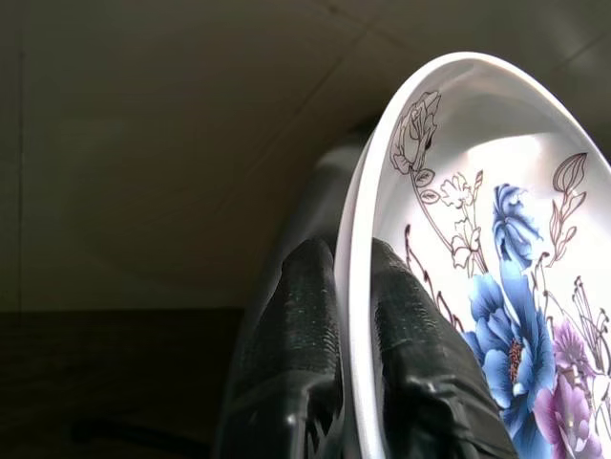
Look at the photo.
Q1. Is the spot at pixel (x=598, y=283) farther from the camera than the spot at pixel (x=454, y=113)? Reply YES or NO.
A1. YES

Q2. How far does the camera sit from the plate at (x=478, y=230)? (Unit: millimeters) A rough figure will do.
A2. 153

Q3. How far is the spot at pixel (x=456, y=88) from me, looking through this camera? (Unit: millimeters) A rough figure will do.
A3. 130

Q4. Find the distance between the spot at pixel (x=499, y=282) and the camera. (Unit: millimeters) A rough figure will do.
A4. 154

